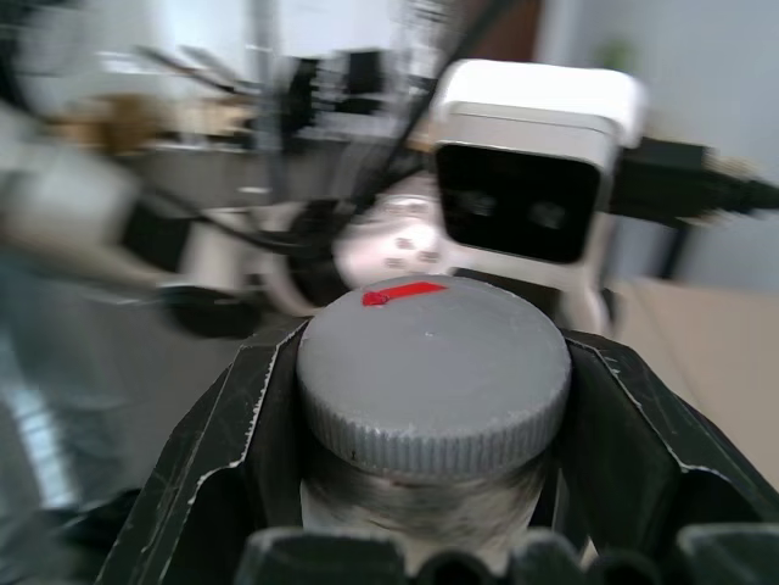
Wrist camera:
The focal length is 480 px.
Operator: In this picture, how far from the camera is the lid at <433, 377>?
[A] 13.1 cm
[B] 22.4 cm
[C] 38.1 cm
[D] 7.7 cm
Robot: D
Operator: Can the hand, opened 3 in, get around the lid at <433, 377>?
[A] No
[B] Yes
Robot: B
